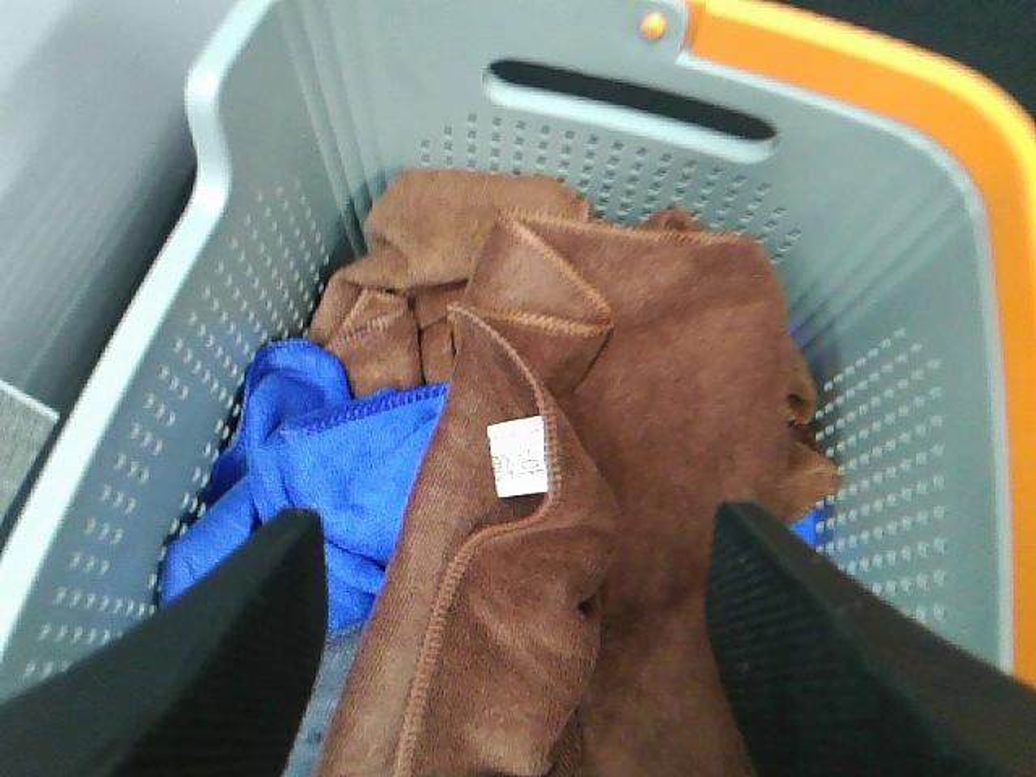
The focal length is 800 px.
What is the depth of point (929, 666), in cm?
7.6
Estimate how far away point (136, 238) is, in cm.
47.0
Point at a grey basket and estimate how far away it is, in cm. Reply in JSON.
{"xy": [907, 342], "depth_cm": 29.5}
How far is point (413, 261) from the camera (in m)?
0.345
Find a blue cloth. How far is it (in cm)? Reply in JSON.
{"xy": [308, 454], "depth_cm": 30.4}
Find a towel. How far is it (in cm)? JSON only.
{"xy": [648, 389], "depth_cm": 33.4}
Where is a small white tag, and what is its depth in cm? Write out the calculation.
Pixel: (518, 457)
Opposite edges: (515, 419), (524, 493)
Size in pixels = √((524 − 515)² + (493 − 419)²) = 75 px
Actual size ≈ 2.5 cm
Distance = focal length × actual size ÷ size in pixels = 800 × 2.5 ÷ 75 = 26.7 cm
